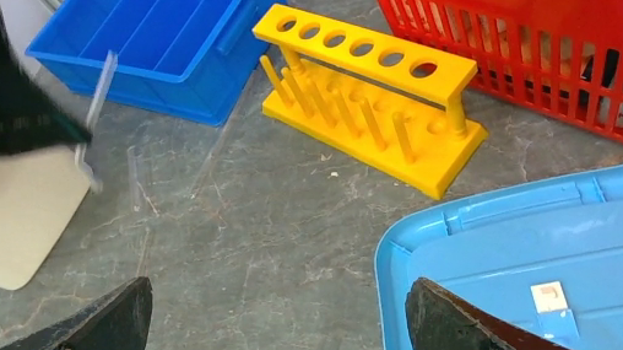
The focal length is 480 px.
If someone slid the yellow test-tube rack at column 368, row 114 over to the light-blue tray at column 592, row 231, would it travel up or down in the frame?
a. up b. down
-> b.
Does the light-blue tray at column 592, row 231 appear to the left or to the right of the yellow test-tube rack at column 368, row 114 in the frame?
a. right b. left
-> a.
